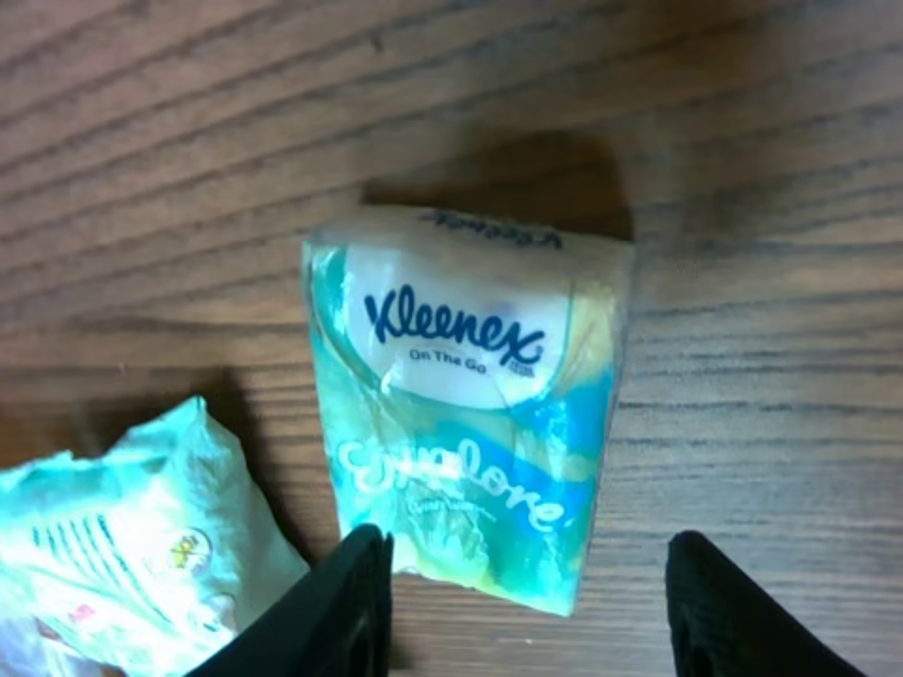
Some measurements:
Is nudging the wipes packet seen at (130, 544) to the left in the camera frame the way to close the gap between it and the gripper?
No.

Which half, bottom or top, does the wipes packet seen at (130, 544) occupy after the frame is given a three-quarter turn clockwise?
Bottom.

